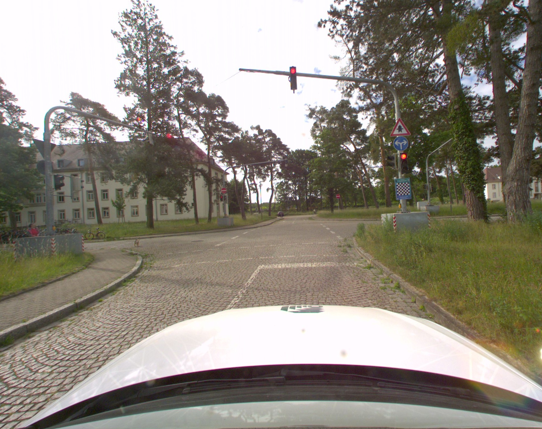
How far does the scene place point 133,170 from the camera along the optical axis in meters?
25.8

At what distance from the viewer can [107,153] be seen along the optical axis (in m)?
43.0

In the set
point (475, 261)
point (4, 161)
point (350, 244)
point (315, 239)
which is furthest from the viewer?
point (4, 161)

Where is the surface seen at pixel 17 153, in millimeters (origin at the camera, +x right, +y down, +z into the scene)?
(-23868, -5781, 27190)

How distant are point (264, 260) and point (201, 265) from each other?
1.95 metres

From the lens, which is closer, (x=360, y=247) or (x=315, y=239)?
(x=360, y=247)

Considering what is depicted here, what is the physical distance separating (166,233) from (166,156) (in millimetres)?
9360

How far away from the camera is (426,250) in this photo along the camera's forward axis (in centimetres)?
581

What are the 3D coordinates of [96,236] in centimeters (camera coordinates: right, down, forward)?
(-1436, 177, 2329)

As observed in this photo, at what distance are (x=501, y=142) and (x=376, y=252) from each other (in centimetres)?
787

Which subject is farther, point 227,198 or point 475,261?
point 227,198

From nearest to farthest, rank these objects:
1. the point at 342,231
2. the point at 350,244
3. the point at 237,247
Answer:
the point at 350,244 → the point at 237,247 → the point at 342,231

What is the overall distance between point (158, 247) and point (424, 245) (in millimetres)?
13106

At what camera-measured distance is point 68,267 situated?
28.8ft

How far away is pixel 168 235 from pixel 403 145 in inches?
755

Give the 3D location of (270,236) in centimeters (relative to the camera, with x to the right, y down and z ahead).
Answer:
(2, 129, 1530)

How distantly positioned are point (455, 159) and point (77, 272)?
14.4 meters

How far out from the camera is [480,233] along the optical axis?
7.75 meters

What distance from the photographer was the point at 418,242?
615 centimetres

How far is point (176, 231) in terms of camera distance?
970 inches

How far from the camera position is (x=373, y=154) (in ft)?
103

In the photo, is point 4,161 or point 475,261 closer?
point 475,261

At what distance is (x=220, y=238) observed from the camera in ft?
54.7
